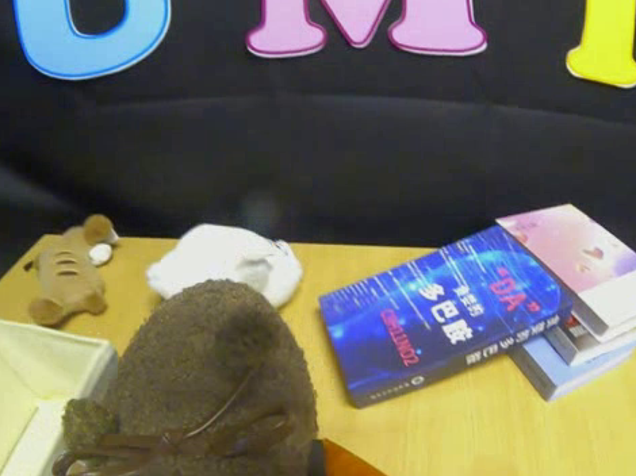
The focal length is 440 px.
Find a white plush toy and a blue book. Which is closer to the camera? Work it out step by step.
White plush toy: at (215, 253), depth ≈ 52.2 cm
Blue book: at (444, 311), depth ≈ 47.1 cm
Depths: 47.1 < 52.2
Answer: blue book
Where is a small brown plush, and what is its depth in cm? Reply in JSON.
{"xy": [71, 287], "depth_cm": 59.3}
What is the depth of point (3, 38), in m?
0.568
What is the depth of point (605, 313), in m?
0.407
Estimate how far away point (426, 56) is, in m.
0.574
